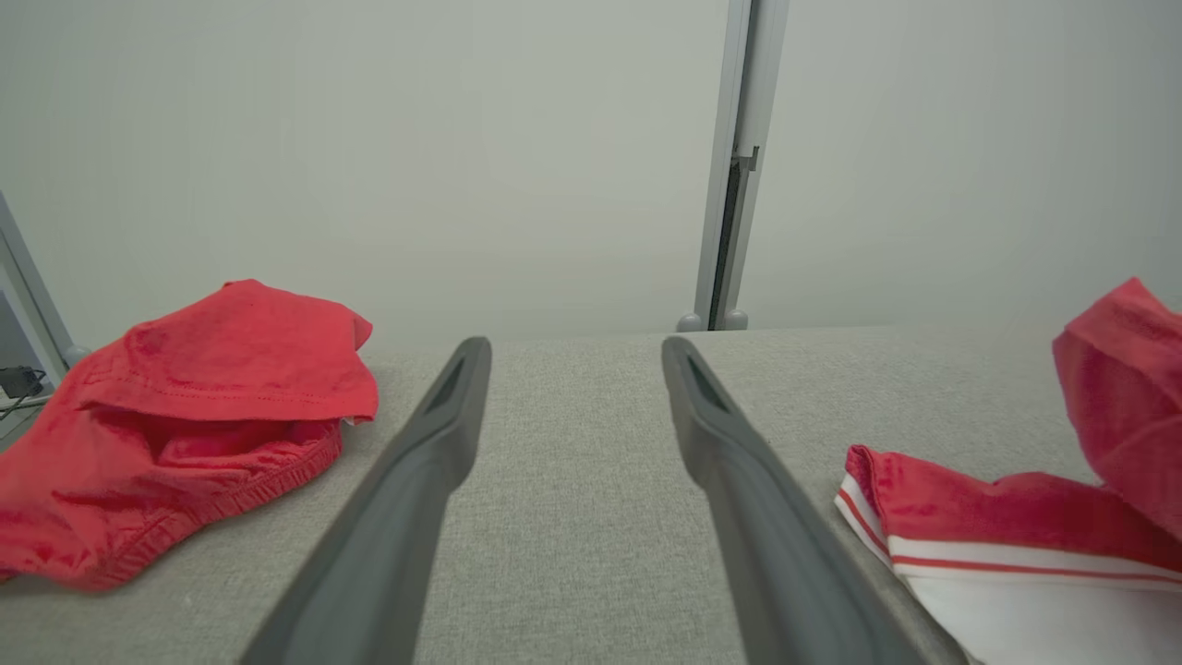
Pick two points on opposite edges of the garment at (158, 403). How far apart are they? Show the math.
Physical size ≈ 10.2 cm
Edge pixels: (123, 338), (222, 518)
Apparent size = √((222 - 123)² + (518 - 338)²) = 205 px
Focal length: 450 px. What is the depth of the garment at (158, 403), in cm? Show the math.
Distance = focal length × physical size / apparent size = 450 × 10.2 / 205 = 22.4 cm
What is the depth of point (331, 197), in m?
0.615
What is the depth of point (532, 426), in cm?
30.0
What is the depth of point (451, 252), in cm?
66.6
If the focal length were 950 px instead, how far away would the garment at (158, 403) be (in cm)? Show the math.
Distance = focal length × physical size / apparent size = 950 × 10.2 / 205 = 47.3 cm
